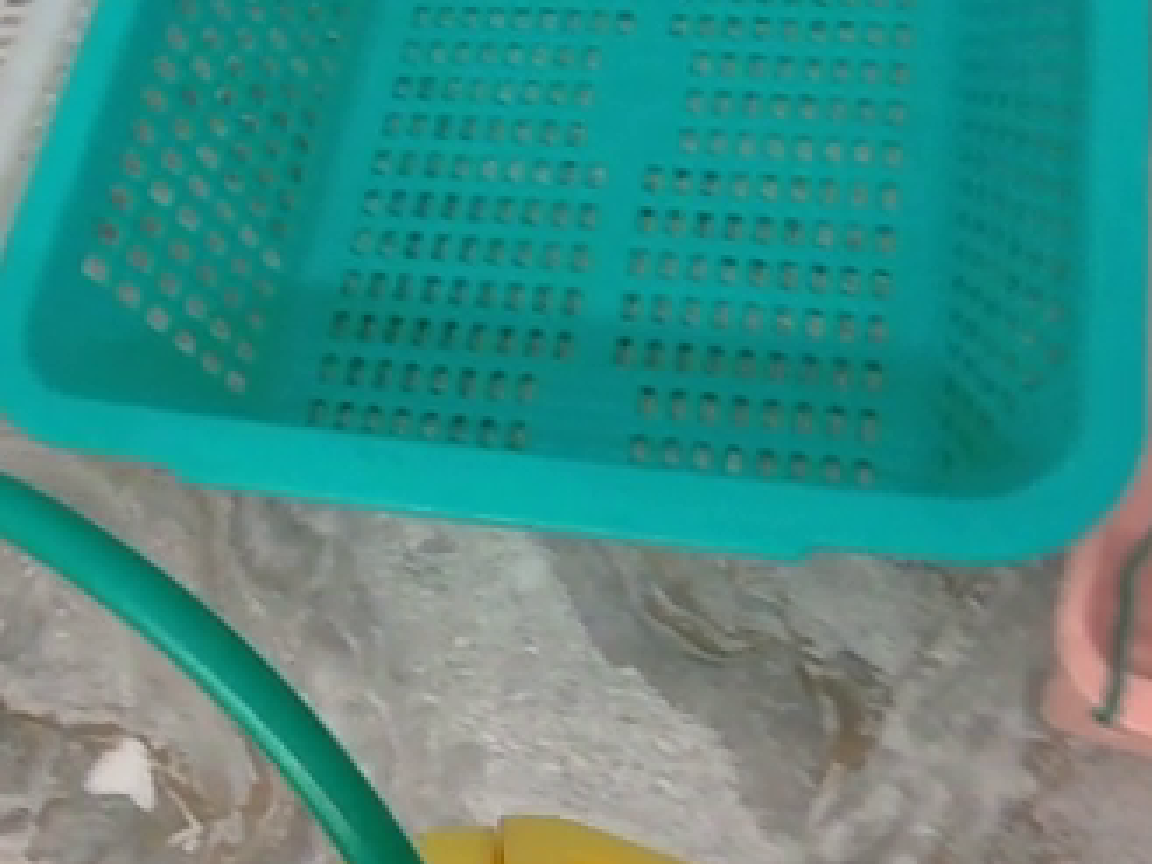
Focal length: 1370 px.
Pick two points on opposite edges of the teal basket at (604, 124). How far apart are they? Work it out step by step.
Physical size ≈ 26.0 cm
Edge pixels: (91, 26), (1148, 47)
Apparent size = sqrt((1148 - 91)^2 + (47 - 26)^2) = 1057 px
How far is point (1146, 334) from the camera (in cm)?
27.5
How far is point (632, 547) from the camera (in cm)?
38.5
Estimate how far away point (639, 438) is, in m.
0.396
